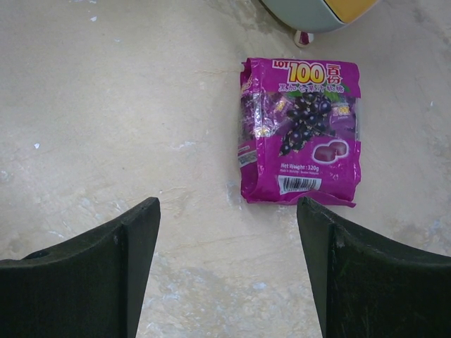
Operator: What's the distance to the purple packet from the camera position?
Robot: Approx. 29.8 cm.
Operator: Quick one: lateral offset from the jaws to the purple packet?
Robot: Right 7.6 cm.
